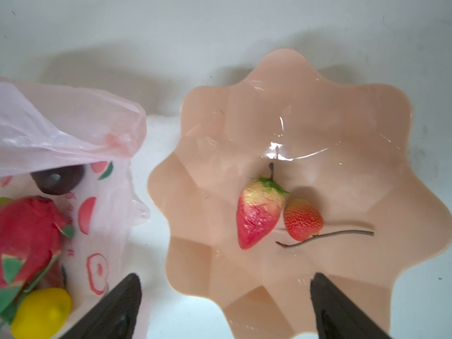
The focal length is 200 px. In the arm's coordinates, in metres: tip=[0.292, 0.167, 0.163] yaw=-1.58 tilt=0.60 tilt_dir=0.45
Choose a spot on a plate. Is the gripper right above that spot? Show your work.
Plate: pixel (331, 131)
Spot straight below the gripper: (254, 234)
Offset right in the image ~ 0.076 m
Offset up in the image ~ 0.100 m
Image right, in the arm's axes = (cos(yaw), sin(yaw)) = (cos(-1.58), sin(-1.58)) = (-0.009, -1.000)
Image up, in the arm's axes = (-sin(yaw), cos(yaw)) = (1.000, -0.009)
Move = offset right * image right + offset up * image up = 0.076 * (-0.009, -1.000) + 0.100 * (1.000, -0.009) = (0.099, -0.077) m
Target = tip + move = (0.292, 0.167) + (0.099, -0.077) = (0.391, 0.090) m
Distance to move = sqrt(0.099**2 + (-0.077)**2) = 0.125 m
Lined up (within 0.02 m)? 0.125 >= 0.02, so no
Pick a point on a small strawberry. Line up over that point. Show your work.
Small strawberry: pixel (304, 221)
Spot straight below the gripper: (254, 234)
Offset right in the image ~ 0.049 m
Offset up in the image ~ 0.013 m
Image right, in the arm's axes = (cos(yaw), sin(yaw)) = (cos(-1.58), sin(-1.58)) = (-0.009, -1.000)
Image up, in the arm's axes = (-sin(yaw), cos(yaw)) = (1.000, -0.009)
Move = offset right * image right + offset up * image up = 0.049 * (-0.009, -1.000) + 0.013 * (1.000, -0.009) = (0.013, -0.049) m
Target = tip + move = (0.292, 0.167) + (0.013, -0.049) = (0.305, 0.118) m
Distance to move = sqrt(0.013**2 + (-0.049)**2) = 0.051 m
Lined up before moving (within 0.02 m)? 0.051 >= 0.02, so no
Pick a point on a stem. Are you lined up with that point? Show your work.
Stem: pixel (349, 231)
Spot straight below the gripper: (254, 234)
Offset right in the image ~ 0.092 m
Offset up in the image ~ 0.005 m
Image right, in the arm's axes = (cos(yaw), sin(yaw)) = (cos(-1.58), sin(-1.58)) = (-0.009, -1.000)
Image up, in the arm's axes = (-sin(yaw), cos(yaw)) = (1.000, -0.009)
Move = offset right * image right + offset up * image up = 0.092 * (-0.009, -1.000) + 0.005 * (1.000, -0.009) = (0.004, -0.092) m
Target = tip + move = (0.292, 0.167) + (0.004, -0.092) = (0.296, 0.075) m
Distance to move = sqrt(0.004**2 + (-0.092)**2) = 0.092 m
Lined up (within 0.02 m)? 0.092 >= 0.02, so no
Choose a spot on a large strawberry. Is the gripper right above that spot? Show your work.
Large strawberry: pixel (260, 201)
Spot straight below the gripper: (254, 234)
Offset right in the image ~ 0.007 m
Offset up in the image ~ 0.032 m
Image right, in the arm's axes = (cos(yaw), sin(yaw)) = (cos(-1.58), sin(-1.58)) = (-0.009, -1.000)
Image up, in the arm's axes = (-sin(yaw), cos(yaw)) = (1.000, -0.009)
Move = offset right * image right + offset up * image up = 0.007 * (-0.009, -1.000) + 0.032 * (1.000, -0.009) = (0.032, -0.007) m
Target = tip + move = (0.292, 0.167) + (0.032, -0.007) = (0.324, 0.160) m
Distance to move = sqrt(0.032**2 + (-0.007)**2) = 0.033 m
Lined up (within 0.02 m)? 0.033 >= 0.02, so no
